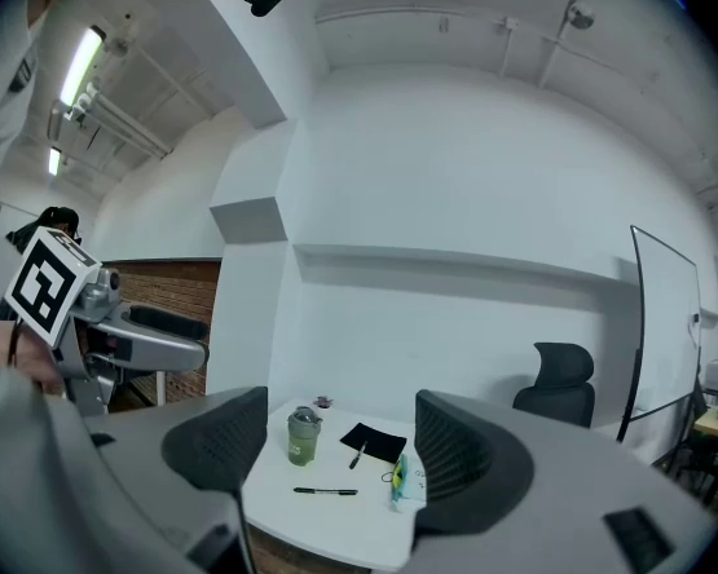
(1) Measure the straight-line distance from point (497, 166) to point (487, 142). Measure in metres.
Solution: About 0.166 metres, straight-line.
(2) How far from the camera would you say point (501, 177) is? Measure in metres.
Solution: Roughly 0.752 metres from the viewpoint.
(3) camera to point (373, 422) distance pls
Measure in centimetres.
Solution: 70.1 centimetres from the camera.
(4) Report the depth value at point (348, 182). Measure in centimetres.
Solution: That's 86.3 centimetres.
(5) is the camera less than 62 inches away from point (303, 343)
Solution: yes
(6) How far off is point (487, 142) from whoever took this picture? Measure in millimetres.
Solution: Maybe 797 millimetres.
